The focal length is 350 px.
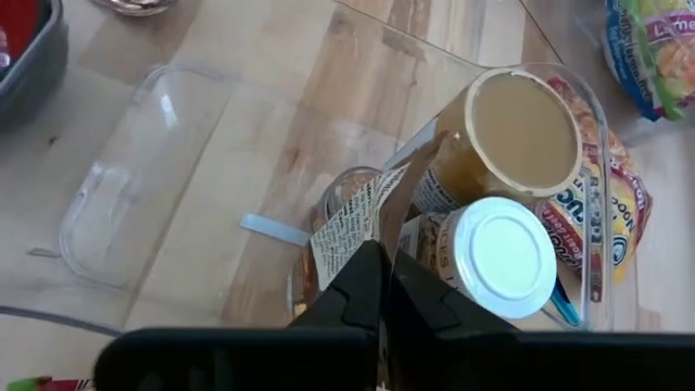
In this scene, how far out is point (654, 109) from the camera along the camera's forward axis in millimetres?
300

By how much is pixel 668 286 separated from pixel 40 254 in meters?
0.45

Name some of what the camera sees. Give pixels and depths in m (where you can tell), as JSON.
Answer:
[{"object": "small brown paper packet", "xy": [368, 218]}, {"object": "white lid", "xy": [502, 251], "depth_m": 0.129}]

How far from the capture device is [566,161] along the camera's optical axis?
0.482ft

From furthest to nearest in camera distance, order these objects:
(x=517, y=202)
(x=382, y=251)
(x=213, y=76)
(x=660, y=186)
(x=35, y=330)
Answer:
(x=660, y=186), (x=213, y=76), (x=35, y=330), (x=517, y=202), (x=382, y=251)

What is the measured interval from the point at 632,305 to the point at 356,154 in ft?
0.84

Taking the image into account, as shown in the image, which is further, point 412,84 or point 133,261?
point 412,84

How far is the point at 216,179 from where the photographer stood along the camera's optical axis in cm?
21.8

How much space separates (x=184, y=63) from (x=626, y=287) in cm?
37.8

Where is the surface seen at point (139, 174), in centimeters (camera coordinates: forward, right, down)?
(20.5, -12.2, -1.3)

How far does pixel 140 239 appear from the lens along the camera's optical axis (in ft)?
0.64

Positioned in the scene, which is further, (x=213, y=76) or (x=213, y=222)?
(x=213, y=76)

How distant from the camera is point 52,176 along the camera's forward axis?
0.19 m

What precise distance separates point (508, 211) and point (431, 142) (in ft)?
0.14

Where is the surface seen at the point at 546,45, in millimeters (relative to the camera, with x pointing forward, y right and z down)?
(346, 197, -150)

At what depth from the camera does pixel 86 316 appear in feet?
0.59

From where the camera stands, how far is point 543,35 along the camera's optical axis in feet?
1.15

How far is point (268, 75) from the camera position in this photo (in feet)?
0.81
